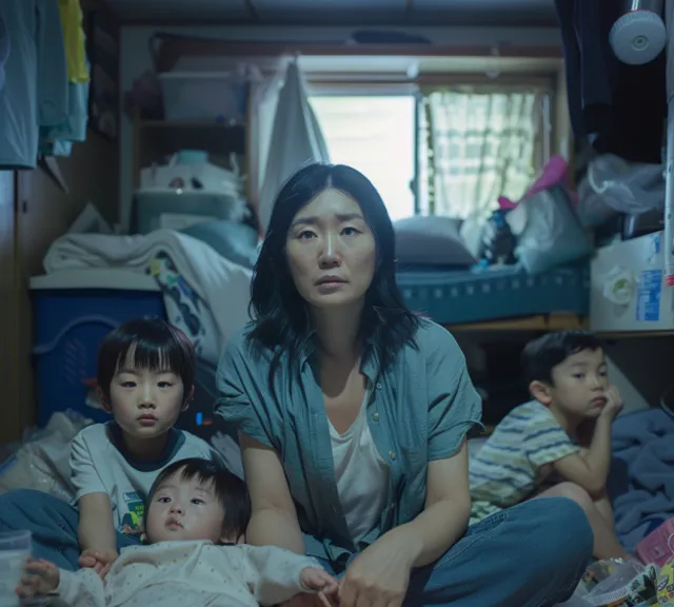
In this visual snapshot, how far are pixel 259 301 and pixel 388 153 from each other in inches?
89.9

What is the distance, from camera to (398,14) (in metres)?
3.22

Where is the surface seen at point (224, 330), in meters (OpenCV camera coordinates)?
(-0.35, 0.08, 2.17)

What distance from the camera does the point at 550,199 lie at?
2.62m

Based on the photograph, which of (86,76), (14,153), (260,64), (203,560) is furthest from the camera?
(260,64)

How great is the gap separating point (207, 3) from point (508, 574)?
281 cm

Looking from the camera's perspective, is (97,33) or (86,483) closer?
(86,483)

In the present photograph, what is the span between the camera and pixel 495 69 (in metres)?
3.18

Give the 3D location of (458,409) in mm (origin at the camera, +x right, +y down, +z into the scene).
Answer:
(194, 169, 1119)

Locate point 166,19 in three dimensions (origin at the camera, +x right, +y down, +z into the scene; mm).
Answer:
(-790, -1318, 3256)

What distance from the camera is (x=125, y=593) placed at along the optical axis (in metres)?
1.03

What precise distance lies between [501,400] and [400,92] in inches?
61.1

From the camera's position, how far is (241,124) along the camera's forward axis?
3.09 m

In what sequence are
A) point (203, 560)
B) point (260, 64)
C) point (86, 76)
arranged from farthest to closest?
point (260, 64) > point (86, 76) > point (203, 560)

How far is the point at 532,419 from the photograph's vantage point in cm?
169

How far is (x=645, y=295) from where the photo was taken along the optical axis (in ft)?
6.31

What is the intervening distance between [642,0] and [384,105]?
2.02 m

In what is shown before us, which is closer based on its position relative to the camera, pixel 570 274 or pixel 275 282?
pixel 275 282

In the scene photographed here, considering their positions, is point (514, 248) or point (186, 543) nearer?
point (186, 543)

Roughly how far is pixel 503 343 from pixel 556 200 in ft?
2.10

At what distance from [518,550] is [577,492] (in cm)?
65

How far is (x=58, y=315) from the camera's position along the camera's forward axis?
2.29 meters

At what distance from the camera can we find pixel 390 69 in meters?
3.25
